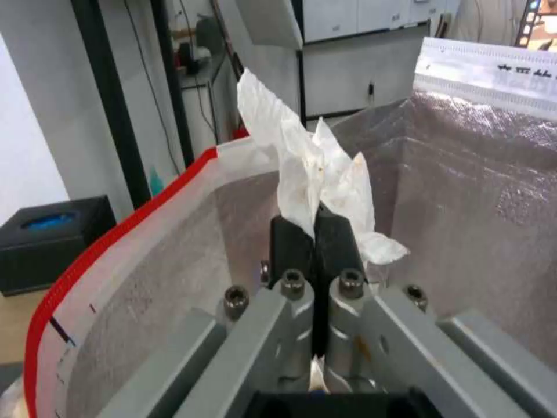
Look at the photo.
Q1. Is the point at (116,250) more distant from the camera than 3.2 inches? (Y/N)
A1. Y

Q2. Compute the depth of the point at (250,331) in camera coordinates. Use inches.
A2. Looks like 2.9 inches.

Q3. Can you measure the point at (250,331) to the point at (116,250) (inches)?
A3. They're about 5.7 inches apart.

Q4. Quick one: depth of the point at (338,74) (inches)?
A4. Looks like 113.1 inches.

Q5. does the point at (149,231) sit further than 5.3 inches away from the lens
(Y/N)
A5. Y

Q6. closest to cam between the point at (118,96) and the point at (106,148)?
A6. The point at (118,96) is closer to the camera.

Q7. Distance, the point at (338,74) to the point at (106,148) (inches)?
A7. It's about 98.2 inches.

